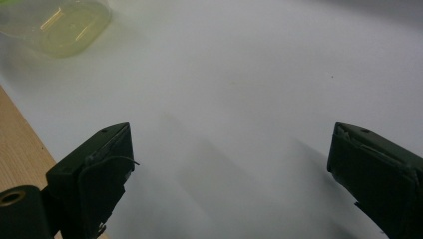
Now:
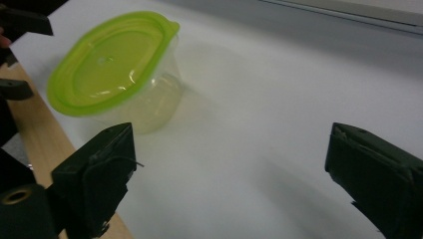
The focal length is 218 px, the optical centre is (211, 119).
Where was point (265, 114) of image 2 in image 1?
[230, 51]
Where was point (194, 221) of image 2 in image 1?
[140, 161]
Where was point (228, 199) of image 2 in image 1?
[182, 137]
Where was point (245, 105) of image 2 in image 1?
[209, 42]
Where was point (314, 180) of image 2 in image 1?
[276, 115]
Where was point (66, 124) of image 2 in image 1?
out of view
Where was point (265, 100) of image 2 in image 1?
[231, 37]
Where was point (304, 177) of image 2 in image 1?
[266, 113]
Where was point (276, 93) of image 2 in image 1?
[243, 30]
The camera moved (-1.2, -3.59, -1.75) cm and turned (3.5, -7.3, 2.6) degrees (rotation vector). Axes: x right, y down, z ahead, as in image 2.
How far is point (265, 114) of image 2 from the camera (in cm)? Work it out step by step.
Match in image 1: (230, 51)
Lens distortion: small
With the camera's turn undone = (230, 51) rotated by (-3.5, 7.3, -2.6) degrees = (255, 63)
Shift in y = 63 - 114 = -51 px
Pixels from centre = 63 - 119 = -56 px
Depth = (focal length * move down - pixels from centre * move ahead) / shift = (218 * (-3.59) - (-56) * (-1.75)) / (-51) = (-782.62 - 98) / (-51) = -880.62 / (-51) = 17.3 cm
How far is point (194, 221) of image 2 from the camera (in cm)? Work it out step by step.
Match in image 1: (140, 161)
Lens distortion: small
With the camera's turn undone = (140, 161) rotated by (-3.5, 7.3, -2.6) degrees = (171, 176)
Shift in y = 176 - 221 = -45 px
Pixels from centre = 176 - 119 = 57 px
Depth = (focal length * move down - pixels from centre * move ahead) / shift = (218 * (-3.59) - 57 * (-1.75)) / (-45) = (-782.62 - (-99.75)) / (-45) = -682.87 / (-45) = 15.2 cm
